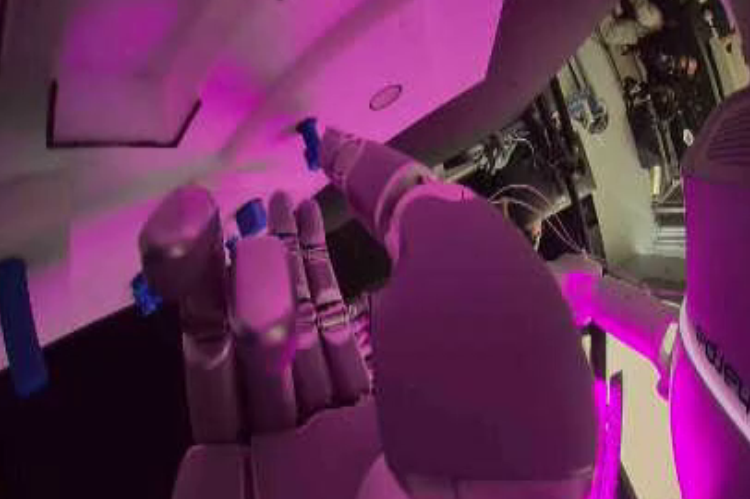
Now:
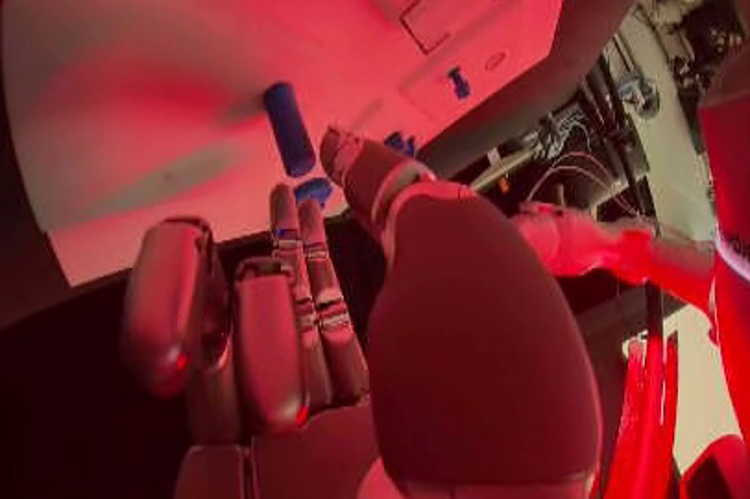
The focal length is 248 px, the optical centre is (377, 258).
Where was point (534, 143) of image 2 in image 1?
[479, 156]
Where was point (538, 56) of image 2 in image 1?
[470, 78]
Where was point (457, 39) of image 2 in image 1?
[284, 75]
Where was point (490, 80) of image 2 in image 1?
[393, 114]
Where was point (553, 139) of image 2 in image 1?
[498, 153]
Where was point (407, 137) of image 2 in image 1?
[278, 196]
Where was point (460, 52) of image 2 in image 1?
[306, 92]
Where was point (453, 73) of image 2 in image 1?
[306, 122]
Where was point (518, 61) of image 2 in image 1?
[437, 87]
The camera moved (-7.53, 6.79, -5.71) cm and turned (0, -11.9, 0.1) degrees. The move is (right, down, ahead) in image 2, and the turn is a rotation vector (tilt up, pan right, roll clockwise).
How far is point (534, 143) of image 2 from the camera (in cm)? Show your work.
Match in image 1: (479, 156)
Lens distortion: too large to triangulate
Estimated depth ≈ 141.1 cm
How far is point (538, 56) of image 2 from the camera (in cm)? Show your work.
Match in image 1: (470, 78)
Lens distortion: too large to triangulate
Estimated depth ≈ 22.6 cm
